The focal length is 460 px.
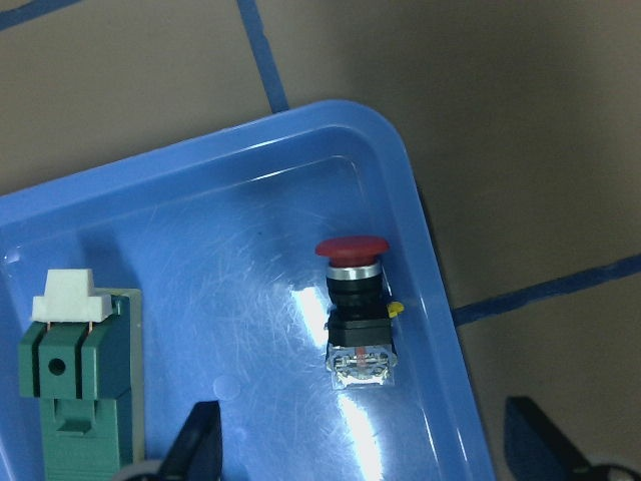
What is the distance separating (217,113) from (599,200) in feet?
0.705

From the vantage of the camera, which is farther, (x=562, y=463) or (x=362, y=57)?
(x=362, y=57)

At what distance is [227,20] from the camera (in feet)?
0.828

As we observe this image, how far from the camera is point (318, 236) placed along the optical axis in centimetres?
26.0

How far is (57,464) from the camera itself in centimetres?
23.3

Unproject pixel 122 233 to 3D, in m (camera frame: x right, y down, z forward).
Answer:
(-0.114, -0.005, 0.264)

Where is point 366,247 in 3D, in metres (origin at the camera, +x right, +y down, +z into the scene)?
(0.021, 0.002, 0.232)

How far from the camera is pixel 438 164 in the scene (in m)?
0.255

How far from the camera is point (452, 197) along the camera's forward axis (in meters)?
0.257

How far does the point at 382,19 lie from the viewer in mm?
250

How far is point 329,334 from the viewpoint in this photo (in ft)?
0.801

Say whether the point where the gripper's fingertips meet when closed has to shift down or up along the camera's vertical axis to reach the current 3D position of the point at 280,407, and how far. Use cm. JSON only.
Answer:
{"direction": "down", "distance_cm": 3.8}

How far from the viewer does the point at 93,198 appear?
0.241 meters

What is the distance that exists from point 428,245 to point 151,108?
6.60 inches

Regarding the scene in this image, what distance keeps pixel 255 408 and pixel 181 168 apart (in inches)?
5.57

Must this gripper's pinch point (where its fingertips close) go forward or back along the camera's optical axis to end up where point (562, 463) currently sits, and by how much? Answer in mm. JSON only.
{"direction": "back", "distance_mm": 51}

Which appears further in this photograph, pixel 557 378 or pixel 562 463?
pixel 557 378

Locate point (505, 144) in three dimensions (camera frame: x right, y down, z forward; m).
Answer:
(0.099, -0.053, 0.253)

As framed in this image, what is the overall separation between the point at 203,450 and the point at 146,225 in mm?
166

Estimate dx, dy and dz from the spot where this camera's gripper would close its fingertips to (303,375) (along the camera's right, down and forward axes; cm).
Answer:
(-2.4, 1.9, 10.6)

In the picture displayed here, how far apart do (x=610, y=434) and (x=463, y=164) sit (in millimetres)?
177

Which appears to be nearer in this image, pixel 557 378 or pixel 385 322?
pixel 385 322

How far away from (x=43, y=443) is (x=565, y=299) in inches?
11.27

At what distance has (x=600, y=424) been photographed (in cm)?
26.6

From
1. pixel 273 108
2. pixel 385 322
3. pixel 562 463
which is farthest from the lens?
pixel 273 108

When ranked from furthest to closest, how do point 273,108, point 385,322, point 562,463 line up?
1. point 273,108
2. point 385,322
3. point 562,463

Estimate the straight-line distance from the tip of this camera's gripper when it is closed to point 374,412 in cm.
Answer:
11.4
